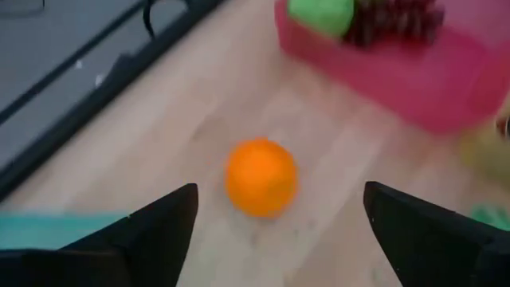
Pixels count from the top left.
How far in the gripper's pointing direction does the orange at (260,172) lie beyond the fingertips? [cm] 11.0 cm
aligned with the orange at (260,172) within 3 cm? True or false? false
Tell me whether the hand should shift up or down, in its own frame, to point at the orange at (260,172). down
